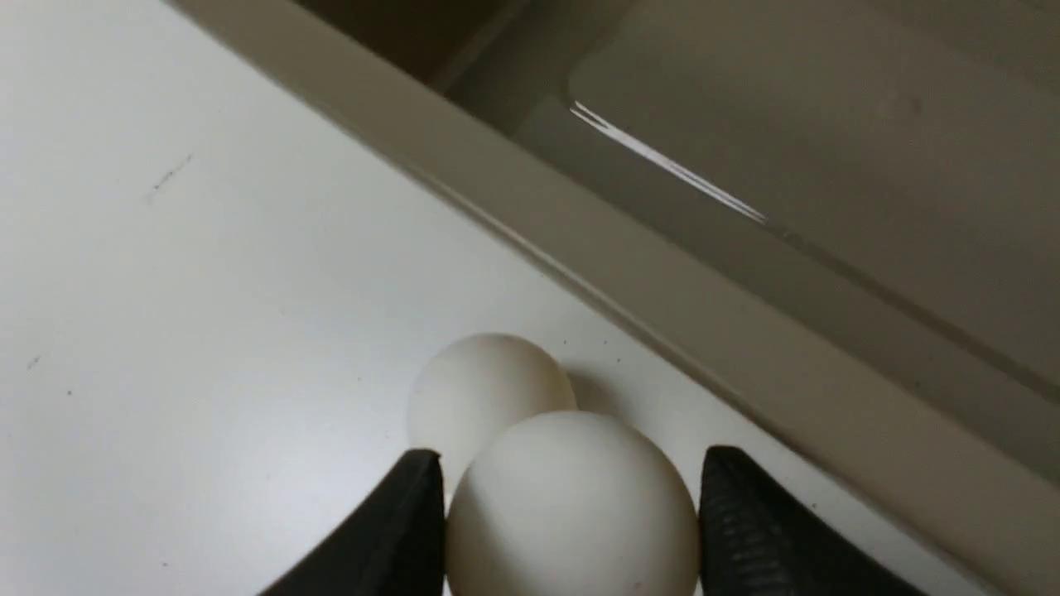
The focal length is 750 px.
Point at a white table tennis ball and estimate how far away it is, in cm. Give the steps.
Pixel: (572, 524)
Opposite edges: (452, 504), (692, 504)
Apparent span = 692 − 452 = 240 px
Physical span ≈ 3.6 cm
Depth = focal length × physical span ÷ apparent span = 750 × 3.6 ÷ 240 = 11.2 cm
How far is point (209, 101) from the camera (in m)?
0.26
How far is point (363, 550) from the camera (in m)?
0.09
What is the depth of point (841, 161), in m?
0.21
